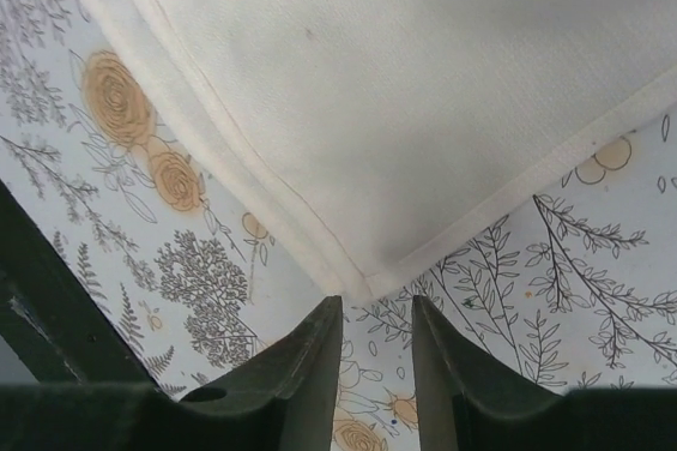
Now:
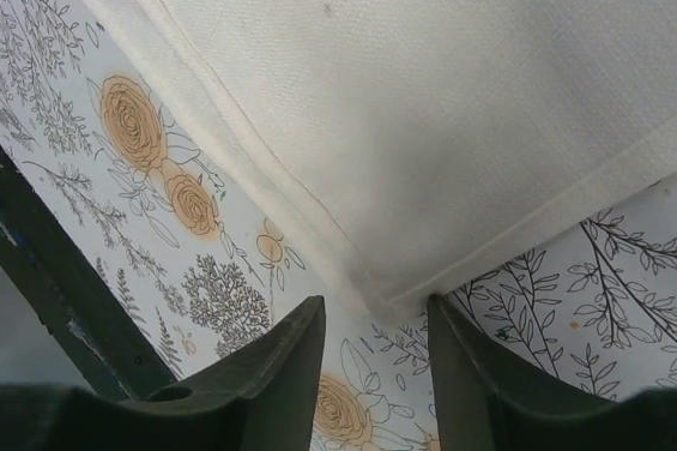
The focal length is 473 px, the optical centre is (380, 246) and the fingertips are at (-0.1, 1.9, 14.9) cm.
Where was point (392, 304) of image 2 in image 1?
[369, 282]
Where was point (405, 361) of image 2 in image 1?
[379, 329]
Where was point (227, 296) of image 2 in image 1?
[203, 271]
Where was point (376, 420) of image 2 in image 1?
[346, 385]
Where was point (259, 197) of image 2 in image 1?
[241, 190]
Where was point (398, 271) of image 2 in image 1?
[374, 253]
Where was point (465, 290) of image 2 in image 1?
[439, 265]
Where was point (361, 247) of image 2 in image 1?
[339, 234]
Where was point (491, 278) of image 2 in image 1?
[463, 255]
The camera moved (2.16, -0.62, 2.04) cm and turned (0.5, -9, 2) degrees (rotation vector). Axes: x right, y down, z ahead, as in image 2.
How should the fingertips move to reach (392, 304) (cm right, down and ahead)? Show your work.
In image 1: (369, 282)
Lens distortion: small
With the camera's turn undone = (369, 282) rotated by (-0.5, 9, -2) degrees = (445, 286)
Shift in x = 445 - 392 = 53 px
Pixels from centre = 445 - 380 = 65 px
Depth = (focal length · move right - pixels from centre · move ahead) / shift = (473 · 2.16 - 65 · 2.04) / 53 = (1021.68 - 132.6) / 53 = 889.08 / 53 = 16.8 cm
Right of the camera = (x - centre x) · depth / focal length = (392 - 380) · 16.8 / 473 = 0.4 cm
Down from the camera = (y - centre y) · depth / focal length = (304 - 246) · 16.8 / 473 = 2.1 cm
From the fingertips = (right, down, depth) - fingertips = (0.4, 2.1, 16.8) - (-0.1, 1.9, 14.9) = (0.5, 0.2, 1.9) cm
Would closing now pinch that exact spot? maybe
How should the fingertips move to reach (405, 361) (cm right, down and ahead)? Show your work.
In image 1: (379, 329)
Lens distortion: small
With the camera's turn undone = (379, 329) rotated by (-0.5, 9, -2) degrees = (457, 333)
Shift in x = 457 - 405 = 52 px
Pixels from centre = 457 - 380 = 77 px
Depth = (focal length · move right - pixels from centre · move ahead) / shift = (473 · 2.16 - 77 · 2.04) / 52 = (1021.68 - 157.08) / 52 = 864.6 / 52 = 16.6 cm
Right of the camera = (x - centre x) · depth / focal length = (405 - 380) · 16.6 / 473 = 0.9 cm
Down from the camera = (y - centre y) · depth / focal length = (361 - 246) · 16.6 / 473 = 4.0 cm
From the fingertips = (right, down, depth) - fingertips = (0.9, 4.0, 16.6) - (-0.1, 1.9, 14.9) = (1.0, 2.1, 1.7) cm
Would closing now pinch that exact spot? no
